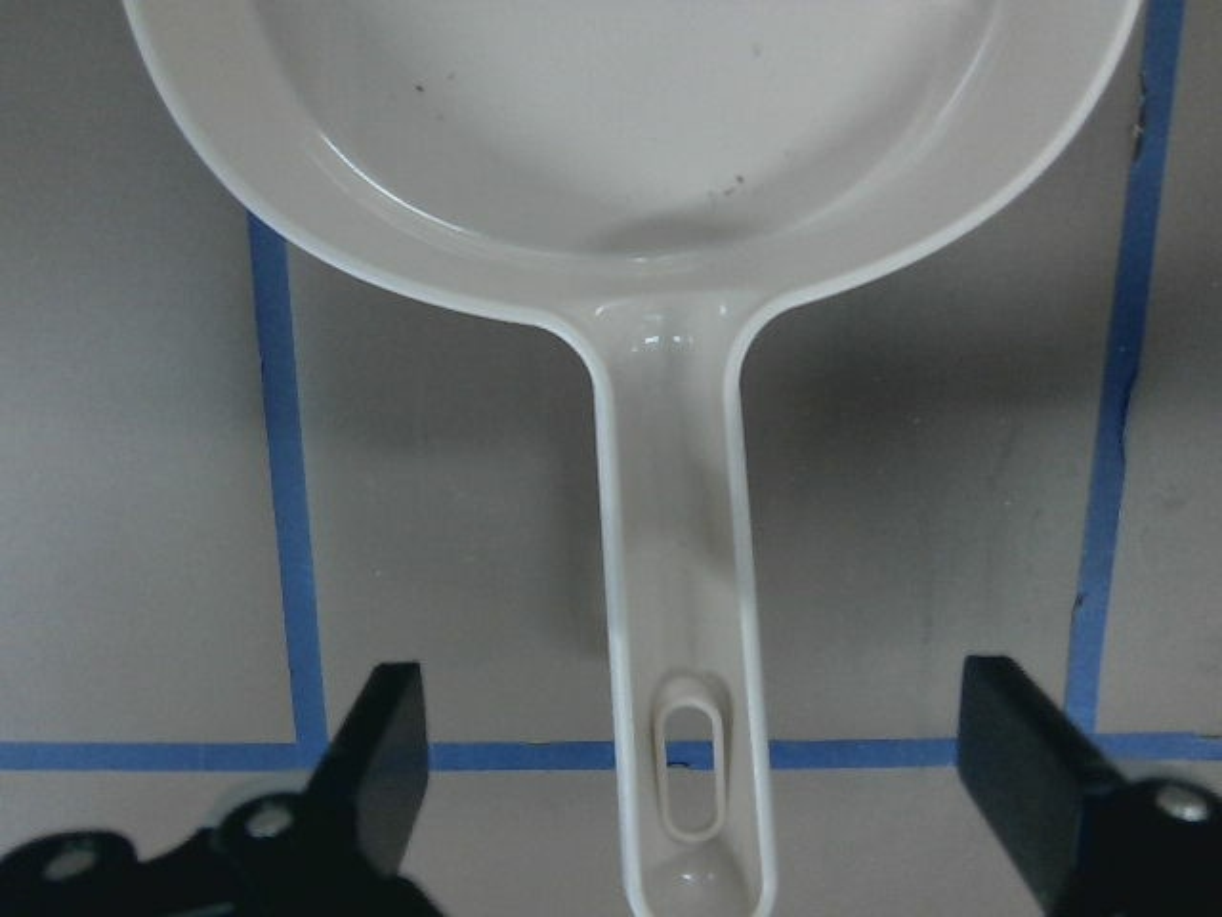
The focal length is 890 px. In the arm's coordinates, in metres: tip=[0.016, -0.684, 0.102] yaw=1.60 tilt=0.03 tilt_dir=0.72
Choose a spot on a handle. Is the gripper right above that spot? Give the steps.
Handle: at (663, 362)
Spot straight below the gripper: (680, 605)
Error right in the picture ≈ -0.003 m
Error up in the picture ≈ 0.050 m
Picture right, in the arm's axes = (cos(yaw), sin(yaw)) = (cos(1.60), sin(1.60)) = (-0.029, 1.000)
Picture up, in the arm's axes = (-sin(yaw), cos(yaw)) = (-1.000, -0.029)
Move = error right × picture right + error up × picture up = -0.003 × (-0.029, 1.000) + 0.050 × (-1.000, -0.029) = (-0.050, -0.004) m
Goal = tip + move = (0.016, -0.684) + (-0.050, -0.004) = (-0.034, -0.688) m
Distance to move = √((-0.050)² + (-0.004)²) = 0.050 m
Lined up (within 0.02 m)? 0.050 ≥ 0.02, so no
